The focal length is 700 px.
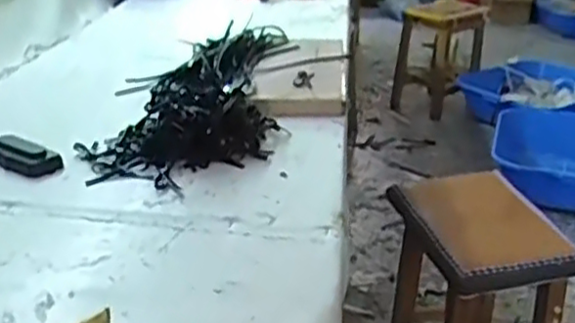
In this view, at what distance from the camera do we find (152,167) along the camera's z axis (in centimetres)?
88.2

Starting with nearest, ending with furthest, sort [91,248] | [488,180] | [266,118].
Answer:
[91,248] < [266,118] < [488,180]

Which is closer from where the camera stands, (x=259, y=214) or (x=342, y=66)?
(x=259, y=214)

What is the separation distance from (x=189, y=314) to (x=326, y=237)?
17.7 centimetres

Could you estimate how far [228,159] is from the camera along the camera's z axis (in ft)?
3.026

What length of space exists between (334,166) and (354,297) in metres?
1.025

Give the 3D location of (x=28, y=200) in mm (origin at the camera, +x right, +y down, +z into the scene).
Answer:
(-304, 46, 830)

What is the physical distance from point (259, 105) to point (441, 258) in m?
0.411

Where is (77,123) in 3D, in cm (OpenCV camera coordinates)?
(-30.8, -5.5, 103.7)

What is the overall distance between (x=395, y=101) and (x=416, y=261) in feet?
5.451

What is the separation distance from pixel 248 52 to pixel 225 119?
13.23 inches

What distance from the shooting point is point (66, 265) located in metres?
0.693

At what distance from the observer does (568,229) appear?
2.350m

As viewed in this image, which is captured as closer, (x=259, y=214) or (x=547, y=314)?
(x=259, y=214)

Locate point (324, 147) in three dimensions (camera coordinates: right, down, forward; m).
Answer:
(0.051, -0.020, 0.967)

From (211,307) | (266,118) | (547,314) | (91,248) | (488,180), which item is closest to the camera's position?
(211,307)

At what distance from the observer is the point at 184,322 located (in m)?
0.636

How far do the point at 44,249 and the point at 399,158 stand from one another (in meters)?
2.152

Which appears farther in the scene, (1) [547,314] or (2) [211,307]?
(1) [547,314]

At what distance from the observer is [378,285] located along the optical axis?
1902 millimetres

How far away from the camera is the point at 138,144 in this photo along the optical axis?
0.932 metres

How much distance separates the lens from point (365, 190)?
8.284 ft

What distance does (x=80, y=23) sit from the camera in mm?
1696
